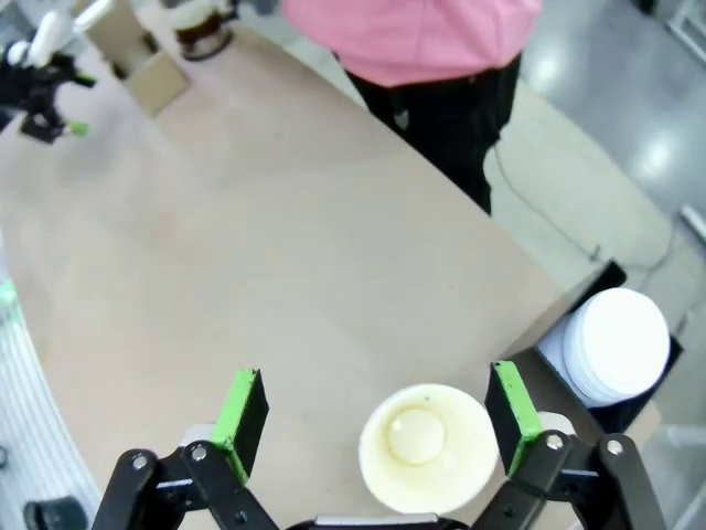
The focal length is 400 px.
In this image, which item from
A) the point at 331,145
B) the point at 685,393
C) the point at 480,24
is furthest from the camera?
the point at 685,393

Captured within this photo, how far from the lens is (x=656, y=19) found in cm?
169.8

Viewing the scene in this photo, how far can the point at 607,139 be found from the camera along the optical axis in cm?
144.1

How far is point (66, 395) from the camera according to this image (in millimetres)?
435

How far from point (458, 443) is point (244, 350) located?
26.8 cm

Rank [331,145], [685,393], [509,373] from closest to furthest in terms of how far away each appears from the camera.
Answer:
[509,373] → [331,145] → [685,393]

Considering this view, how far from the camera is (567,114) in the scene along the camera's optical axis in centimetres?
149.8

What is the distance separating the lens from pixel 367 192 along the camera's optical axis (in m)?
0.476

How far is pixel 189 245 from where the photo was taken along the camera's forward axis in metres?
0.480

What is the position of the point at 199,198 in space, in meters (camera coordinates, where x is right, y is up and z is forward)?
(-0.205, 0.100, 0.500)

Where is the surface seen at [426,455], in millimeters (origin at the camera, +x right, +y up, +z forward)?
(50, -125, 253)

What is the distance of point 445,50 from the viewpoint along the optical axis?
378 millimetres

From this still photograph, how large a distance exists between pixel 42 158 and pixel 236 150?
43.8cm

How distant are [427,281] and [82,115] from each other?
0.686 meters

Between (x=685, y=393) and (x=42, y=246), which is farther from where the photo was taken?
(x=685, y=393)

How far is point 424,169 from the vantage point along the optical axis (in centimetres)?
47.9

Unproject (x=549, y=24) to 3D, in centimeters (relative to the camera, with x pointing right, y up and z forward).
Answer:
(106.3, 134.6, 169.3)

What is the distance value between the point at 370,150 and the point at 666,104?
199.9 centimetres

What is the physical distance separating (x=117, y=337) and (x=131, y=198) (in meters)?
0.202

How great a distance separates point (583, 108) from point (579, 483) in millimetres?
1903

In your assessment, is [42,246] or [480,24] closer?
[480,24]

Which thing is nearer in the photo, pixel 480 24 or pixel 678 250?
pixel 480 24

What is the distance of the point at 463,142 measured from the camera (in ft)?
1.843
